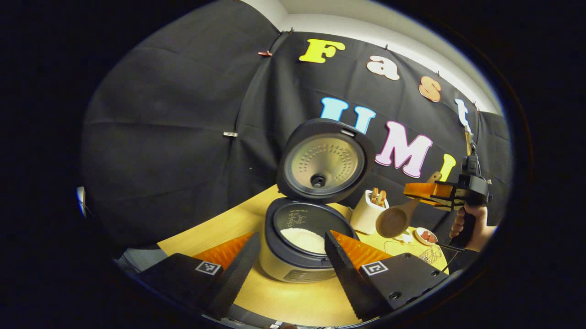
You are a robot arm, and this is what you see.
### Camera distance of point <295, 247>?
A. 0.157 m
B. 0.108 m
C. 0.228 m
C

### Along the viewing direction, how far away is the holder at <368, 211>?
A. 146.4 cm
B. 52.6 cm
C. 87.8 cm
B

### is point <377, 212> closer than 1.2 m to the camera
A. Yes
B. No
A

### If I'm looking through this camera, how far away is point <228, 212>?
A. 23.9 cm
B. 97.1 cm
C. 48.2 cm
C

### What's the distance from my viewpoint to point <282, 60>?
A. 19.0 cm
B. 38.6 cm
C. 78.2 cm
C

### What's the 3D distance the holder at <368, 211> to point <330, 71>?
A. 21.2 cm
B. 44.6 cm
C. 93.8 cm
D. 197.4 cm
C

